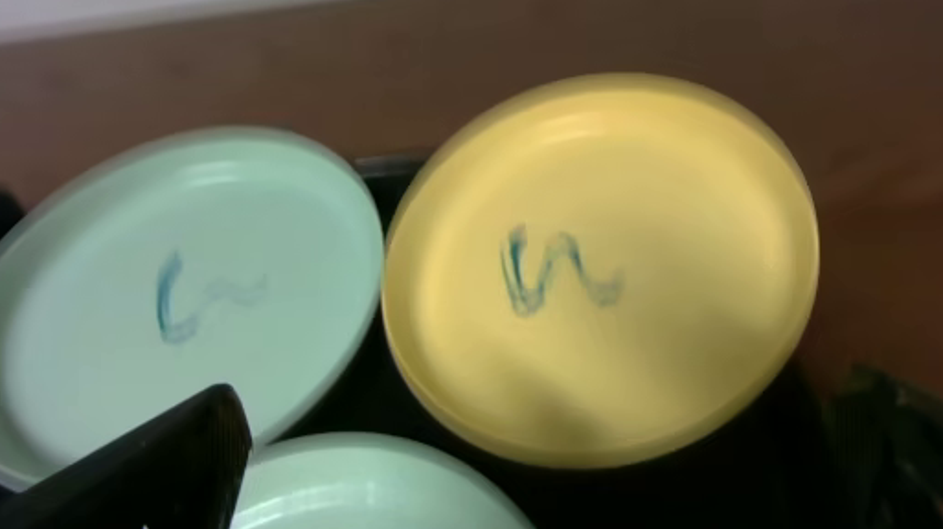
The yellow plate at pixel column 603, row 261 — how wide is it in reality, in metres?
0.176 m

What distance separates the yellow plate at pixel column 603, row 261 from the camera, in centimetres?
26.5 cm

